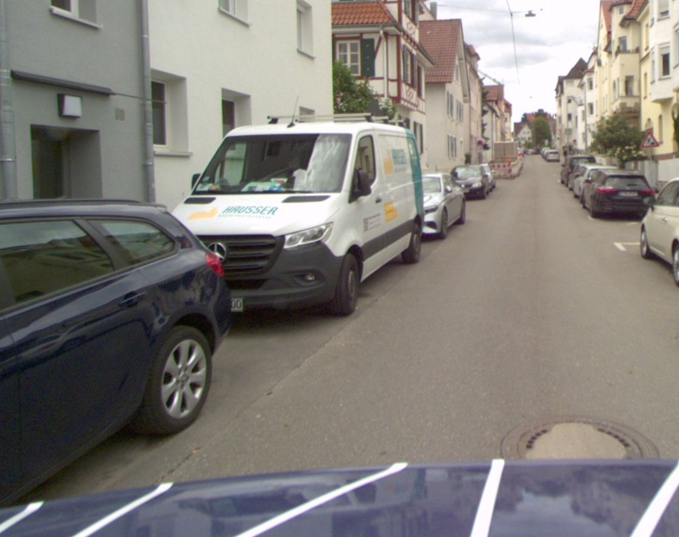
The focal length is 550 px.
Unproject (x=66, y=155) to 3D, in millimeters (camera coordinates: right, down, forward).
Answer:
(-3359, -1532, 8391)

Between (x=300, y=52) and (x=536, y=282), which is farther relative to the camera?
(x=300, y=52)

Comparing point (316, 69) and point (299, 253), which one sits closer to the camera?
point (299, 253)

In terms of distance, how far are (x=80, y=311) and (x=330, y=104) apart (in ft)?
43.0

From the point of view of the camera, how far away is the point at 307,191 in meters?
6.77

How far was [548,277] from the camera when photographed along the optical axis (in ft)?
26.4

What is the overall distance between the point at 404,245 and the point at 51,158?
15.7 ft

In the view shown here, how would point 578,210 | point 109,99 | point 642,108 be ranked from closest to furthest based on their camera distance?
point 109,99 → point 578,210 → point 642,108

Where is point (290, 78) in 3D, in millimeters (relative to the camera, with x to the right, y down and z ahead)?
(-1065, -4482, 13468)

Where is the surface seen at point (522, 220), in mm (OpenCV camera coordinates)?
(5250, -1283, 15262)

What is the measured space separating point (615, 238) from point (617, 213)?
271cm

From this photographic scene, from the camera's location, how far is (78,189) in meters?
8.40

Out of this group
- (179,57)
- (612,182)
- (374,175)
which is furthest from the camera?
(612,182)

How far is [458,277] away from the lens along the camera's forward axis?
8.71 metres

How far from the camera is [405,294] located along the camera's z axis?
787 cm

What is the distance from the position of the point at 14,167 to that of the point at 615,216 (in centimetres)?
1453

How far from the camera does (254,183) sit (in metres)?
8.10

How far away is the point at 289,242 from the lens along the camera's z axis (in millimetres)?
5816

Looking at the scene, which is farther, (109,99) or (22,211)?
(109,99)

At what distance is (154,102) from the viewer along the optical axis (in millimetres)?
9902

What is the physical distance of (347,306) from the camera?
6412 mm

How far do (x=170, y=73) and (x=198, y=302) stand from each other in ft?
20.8

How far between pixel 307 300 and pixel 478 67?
180 feet
